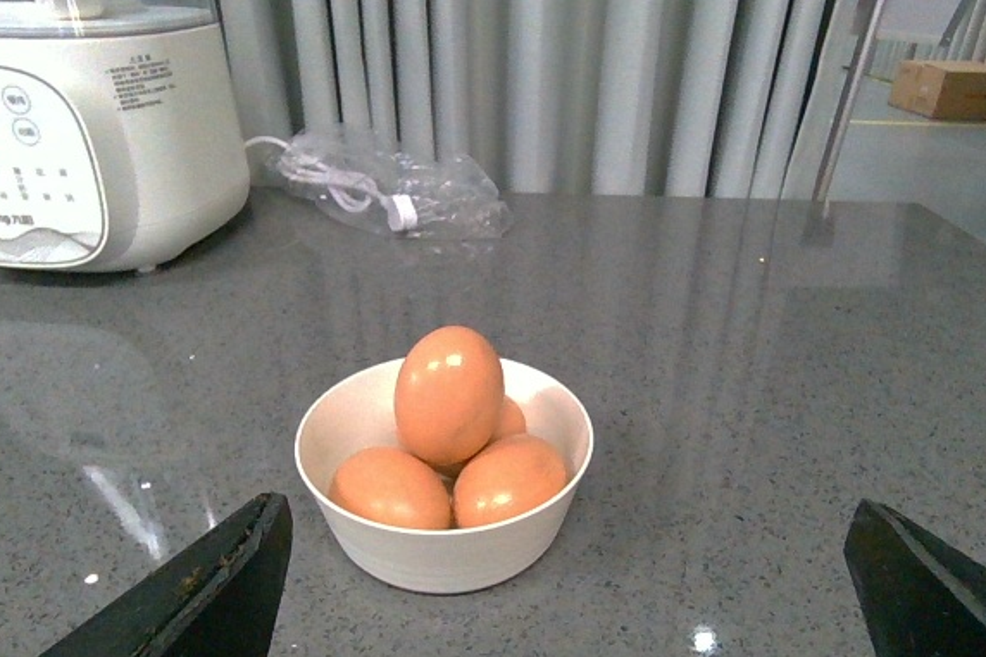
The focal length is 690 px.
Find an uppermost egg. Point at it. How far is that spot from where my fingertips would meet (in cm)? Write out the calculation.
Where the fingertips would meet: at (556, 519), depth: about 10.0 cm
Uppermost egg: at (450, 387), depth: about 26.2 cm
Ahead = object depth - fingertip depth = 26.2 - 10.0 = 16.2 cm
Right of the fingertips: about -2.8 cm
Down from the fingertips: about -1.4 cm
Straight-line distance = sqrt(ahead^2 + right^2 + down^2) = sqrt(16.2^2 + (-2.8)^2 + (-1.4)^2) = 16.5 cm
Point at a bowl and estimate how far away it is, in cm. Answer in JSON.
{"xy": [350, 418], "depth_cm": 30.1}
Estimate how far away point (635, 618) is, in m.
0.26
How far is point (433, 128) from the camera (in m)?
0.70
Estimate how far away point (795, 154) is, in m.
0.71
